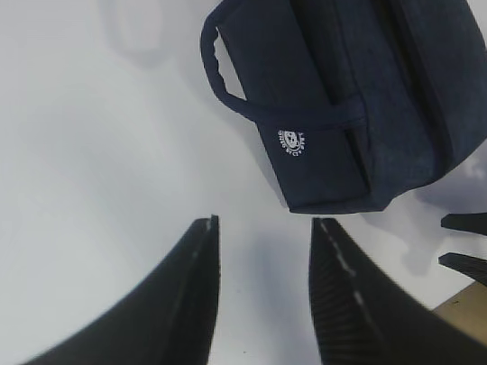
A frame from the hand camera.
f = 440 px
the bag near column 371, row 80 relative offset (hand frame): right: 0.069 m, up: 0.006 m, forward: 0.180 m
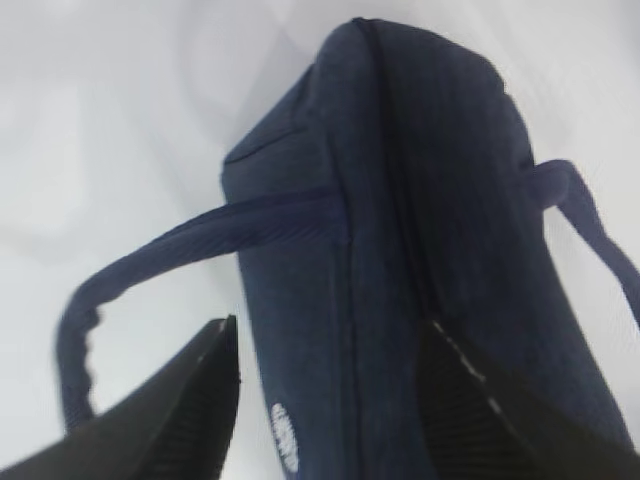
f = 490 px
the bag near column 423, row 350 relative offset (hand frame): right: 0.021 m, up: 0.009 m, back: 0.005 m
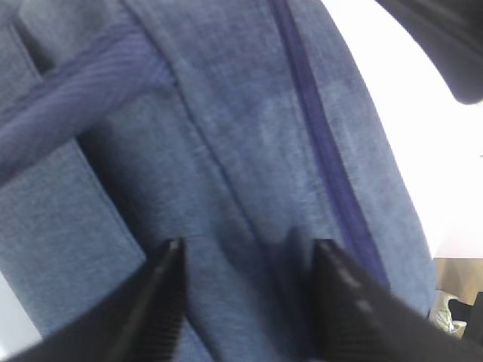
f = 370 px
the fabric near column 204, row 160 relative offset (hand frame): left: 0.014 m, up: 0.039 m, forward: 0.003 m
